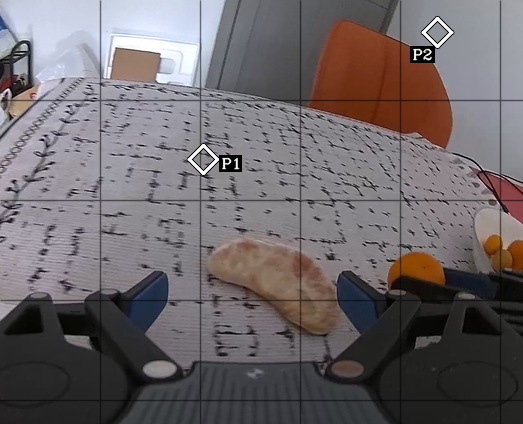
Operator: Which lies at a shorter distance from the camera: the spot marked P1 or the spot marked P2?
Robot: The spot marked P1
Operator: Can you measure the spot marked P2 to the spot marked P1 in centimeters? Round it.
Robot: Around 140 centimetres
